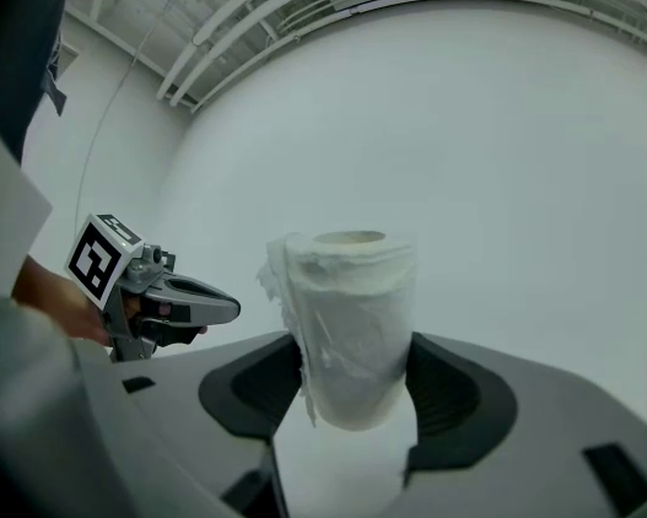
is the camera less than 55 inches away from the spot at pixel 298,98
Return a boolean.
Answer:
True
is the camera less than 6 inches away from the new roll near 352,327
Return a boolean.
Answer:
True
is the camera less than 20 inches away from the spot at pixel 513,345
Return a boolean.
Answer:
True
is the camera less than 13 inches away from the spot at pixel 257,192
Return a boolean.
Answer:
False
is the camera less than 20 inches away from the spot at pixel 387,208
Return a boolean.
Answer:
True
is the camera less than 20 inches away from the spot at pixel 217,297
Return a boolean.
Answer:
True
